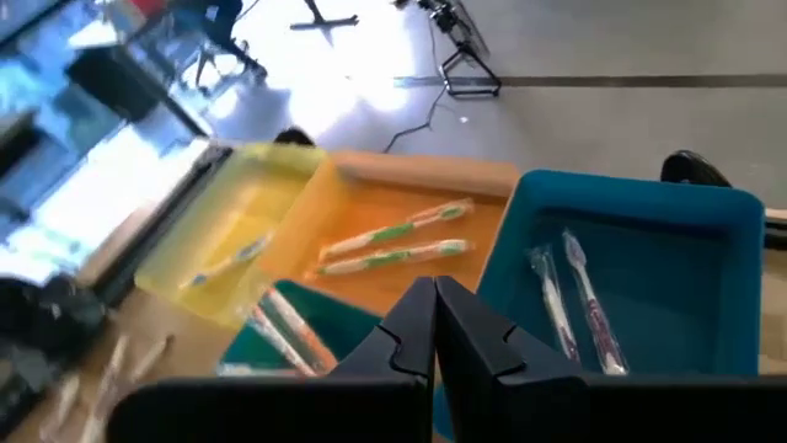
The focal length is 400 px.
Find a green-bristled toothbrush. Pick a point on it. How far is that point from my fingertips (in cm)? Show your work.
Where the fingertips would meet: pixel (440, 289), depth ≈ 10.9 cm
Green-bristled toothbrush: pixel (449, 211), depth ≈ 46.3 cm
Forward = object depth − fingertip depth = 46.3 − 10.9 = 35.4 cm
Right of the fingertips ≈ 4.5 cm
Down from the fingertips ≈ -3.0 cm
Total distance = √(forward² + right² + down²) = √(35.4² + 4.5² + (-3.0)²) = 35.8 cm
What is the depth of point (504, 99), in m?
1.885
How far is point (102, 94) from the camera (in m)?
2.948
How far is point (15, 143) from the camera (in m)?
0.868
